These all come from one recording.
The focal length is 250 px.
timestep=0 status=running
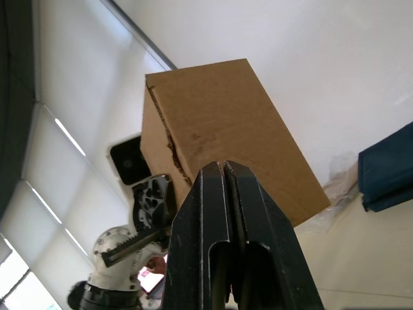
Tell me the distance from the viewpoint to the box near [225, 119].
approximately 12.9 cm
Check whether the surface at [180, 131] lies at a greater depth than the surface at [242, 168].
yes
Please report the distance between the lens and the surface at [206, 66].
approximately 13.9 cm
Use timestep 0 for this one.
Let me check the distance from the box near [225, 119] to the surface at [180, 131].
approximately 2.5 cm
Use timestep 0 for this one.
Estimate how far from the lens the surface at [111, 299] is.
approximately 27.8 cm
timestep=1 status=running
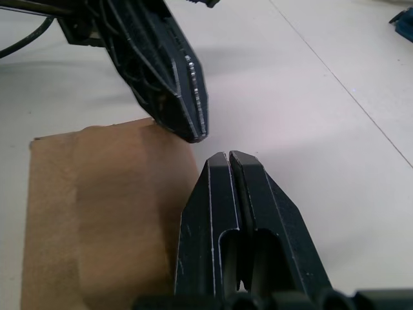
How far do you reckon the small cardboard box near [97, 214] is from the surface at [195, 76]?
approximately 6.1 cm
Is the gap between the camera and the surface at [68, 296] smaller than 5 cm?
no
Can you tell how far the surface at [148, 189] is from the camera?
approximately 8.8 cm
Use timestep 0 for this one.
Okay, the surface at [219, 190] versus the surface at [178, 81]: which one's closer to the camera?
the surface at [219, 190]
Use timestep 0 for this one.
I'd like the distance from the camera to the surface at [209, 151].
approximately 12.0 cm
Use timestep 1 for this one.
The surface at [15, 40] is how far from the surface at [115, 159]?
approximately 20.6 cm
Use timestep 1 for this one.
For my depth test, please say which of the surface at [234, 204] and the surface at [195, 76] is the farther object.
the surface at [195, 76]
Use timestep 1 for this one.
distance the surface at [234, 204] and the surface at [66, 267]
approximately 5.4 cm
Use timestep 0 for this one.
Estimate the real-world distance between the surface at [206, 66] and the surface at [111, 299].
approximately 27.4 cm
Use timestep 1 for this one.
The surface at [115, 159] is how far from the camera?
approximately 9.5 cm
